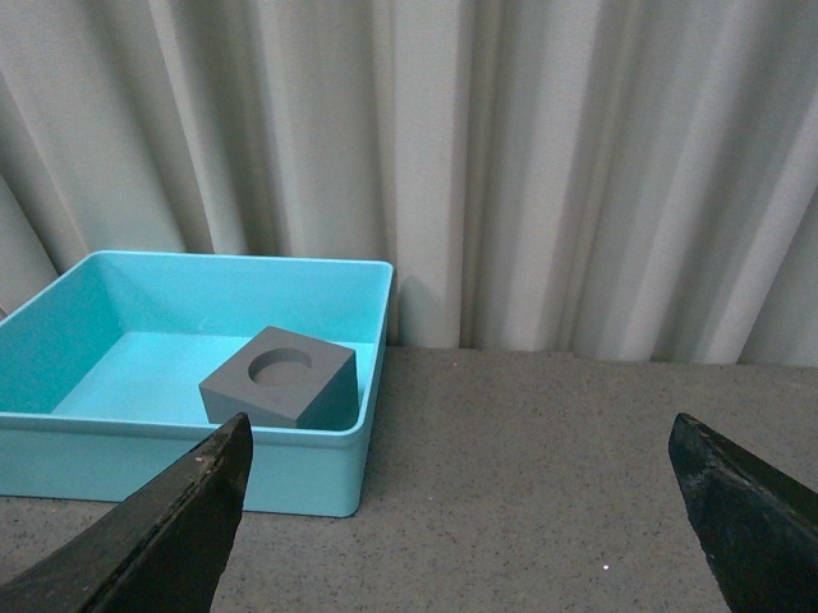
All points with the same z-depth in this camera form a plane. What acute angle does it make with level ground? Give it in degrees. 59°
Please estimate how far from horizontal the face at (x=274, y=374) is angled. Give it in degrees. 2°
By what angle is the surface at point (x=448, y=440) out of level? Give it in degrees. 0°
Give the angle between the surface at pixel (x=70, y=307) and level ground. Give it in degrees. 86°
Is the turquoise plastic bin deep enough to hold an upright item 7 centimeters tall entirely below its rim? yes
